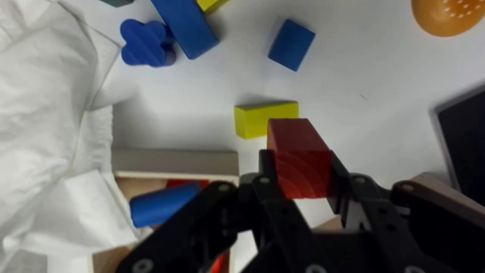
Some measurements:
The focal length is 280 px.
What's the red block at (x=297, y=144)'s width? Tell me briefly.
Answer: I'd say 3.0 cm.
